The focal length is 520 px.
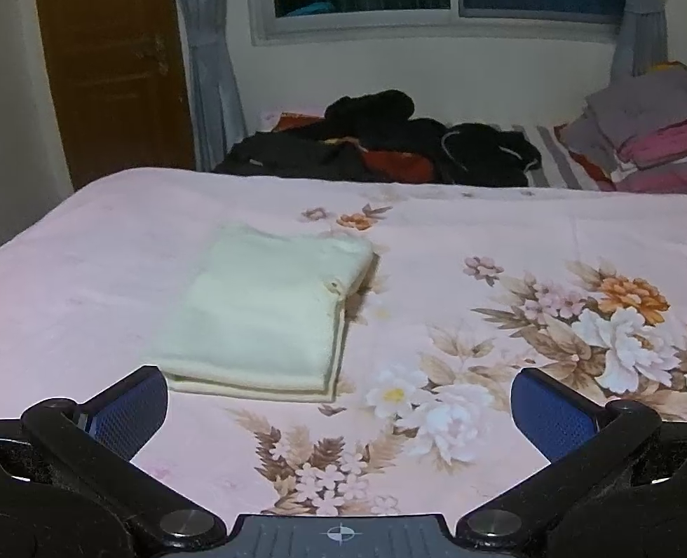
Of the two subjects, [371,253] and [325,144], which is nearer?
[371,253]

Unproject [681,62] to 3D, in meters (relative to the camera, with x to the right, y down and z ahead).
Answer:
(1.460, -0.899, 1.754)

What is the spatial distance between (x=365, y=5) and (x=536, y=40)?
0.74 metres

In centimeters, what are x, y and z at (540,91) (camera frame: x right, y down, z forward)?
(83.6, -77.9, 199.1)

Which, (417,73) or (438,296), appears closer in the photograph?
(438,296)

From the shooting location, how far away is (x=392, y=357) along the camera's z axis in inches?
19.57

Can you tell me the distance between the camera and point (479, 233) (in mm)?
699

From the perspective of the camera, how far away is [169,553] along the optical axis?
0.172 feet

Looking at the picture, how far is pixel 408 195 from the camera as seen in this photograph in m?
0.82

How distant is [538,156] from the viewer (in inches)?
63.28

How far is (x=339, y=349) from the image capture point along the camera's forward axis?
0.51 meters

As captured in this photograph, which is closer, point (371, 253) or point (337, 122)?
point (371, 253)

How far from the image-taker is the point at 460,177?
145.3 centimetres

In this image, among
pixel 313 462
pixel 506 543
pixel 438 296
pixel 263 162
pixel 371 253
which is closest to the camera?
pixel 506 543

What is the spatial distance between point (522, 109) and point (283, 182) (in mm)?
1546

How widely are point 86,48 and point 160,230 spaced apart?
2022 millimetres

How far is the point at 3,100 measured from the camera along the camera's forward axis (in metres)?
2.10

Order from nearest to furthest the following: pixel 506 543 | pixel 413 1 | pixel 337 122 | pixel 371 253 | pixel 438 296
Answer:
pixel 506 543 → pixel 438 296 → pixel 371 253 → pixel 337 122 → pixel 413 1

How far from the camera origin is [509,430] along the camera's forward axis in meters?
0.41

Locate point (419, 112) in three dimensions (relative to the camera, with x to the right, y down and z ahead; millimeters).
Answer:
(325, -704, 2129)

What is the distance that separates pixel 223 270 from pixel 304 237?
0.12 m

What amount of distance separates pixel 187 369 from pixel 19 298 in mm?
311

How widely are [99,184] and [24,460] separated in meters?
0.95
